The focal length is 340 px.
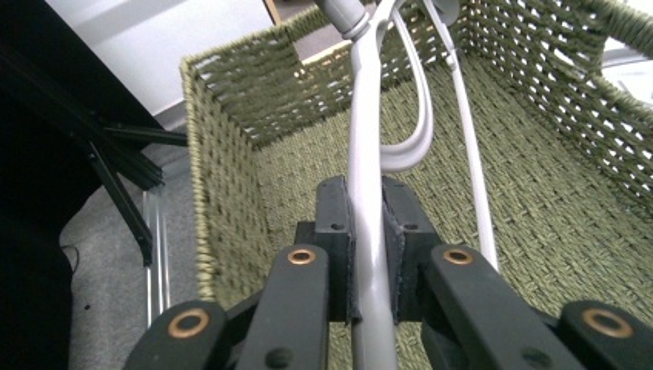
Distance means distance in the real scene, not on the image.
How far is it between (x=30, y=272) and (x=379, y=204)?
1276mm

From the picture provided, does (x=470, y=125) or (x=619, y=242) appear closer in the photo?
(x=619, y=242)

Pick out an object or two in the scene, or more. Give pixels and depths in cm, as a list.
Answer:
- basket (237, 122): 32.6 cm

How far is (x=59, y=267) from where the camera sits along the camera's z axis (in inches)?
42.77

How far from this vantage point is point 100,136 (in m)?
1.04

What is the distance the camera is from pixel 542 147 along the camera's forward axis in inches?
10.45

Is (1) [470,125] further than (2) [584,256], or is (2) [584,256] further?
(1) [470,125]

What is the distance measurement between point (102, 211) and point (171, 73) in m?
0.60

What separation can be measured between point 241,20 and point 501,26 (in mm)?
1201

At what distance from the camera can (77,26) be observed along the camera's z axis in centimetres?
108.9

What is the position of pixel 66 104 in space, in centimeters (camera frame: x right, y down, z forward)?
(-73.8, -23.0, 94.0)

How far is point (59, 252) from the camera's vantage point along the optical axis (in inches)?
43.85

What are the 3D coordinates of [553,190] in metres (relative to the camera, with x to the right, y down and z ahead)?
(0.167, 0.004, 0.245)

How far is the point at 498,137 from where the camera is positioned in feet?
0.92

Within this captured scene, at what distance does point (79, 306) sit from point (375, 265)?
1.33 metres

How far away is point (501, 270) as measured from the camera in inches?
8.93

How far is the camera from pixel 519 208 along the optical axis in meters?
0.24

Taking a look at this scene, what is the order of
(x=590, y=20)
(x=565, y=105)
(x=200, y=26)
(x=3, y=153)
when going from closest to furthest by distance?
(x=590, y=20) → (x=565, y=105) → (x=3, y=153) → (x=200, y=26)
